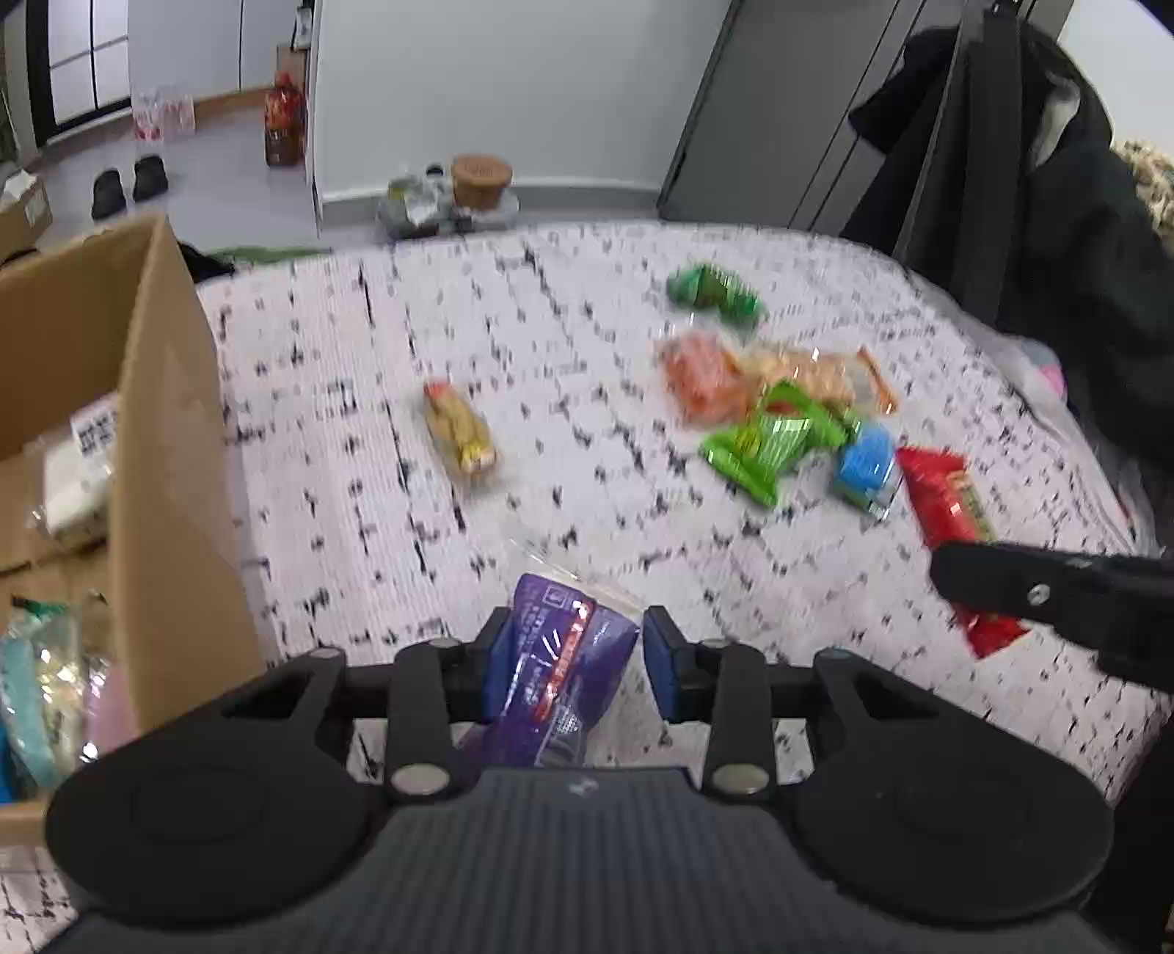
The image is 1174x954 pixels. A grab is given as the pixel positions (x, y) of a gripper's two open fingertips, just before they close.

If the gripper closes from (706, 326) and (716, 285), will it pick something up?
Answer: Yes

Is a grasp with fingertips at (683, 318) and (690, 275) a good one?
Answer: Yes

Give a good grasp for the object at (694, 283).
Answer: [[643, 285], [778, 335]]

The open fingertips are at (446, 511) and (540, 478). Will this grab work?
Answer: No

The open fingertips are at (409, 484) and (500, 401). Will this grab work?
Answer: Yes

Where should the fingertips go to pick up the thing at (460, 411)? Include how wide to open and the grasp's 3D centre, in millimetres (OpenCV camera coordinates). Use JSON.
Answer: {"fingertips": [[415, 453], [503, 422]], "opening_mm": 42, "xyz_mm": [-53, -23, 232]}

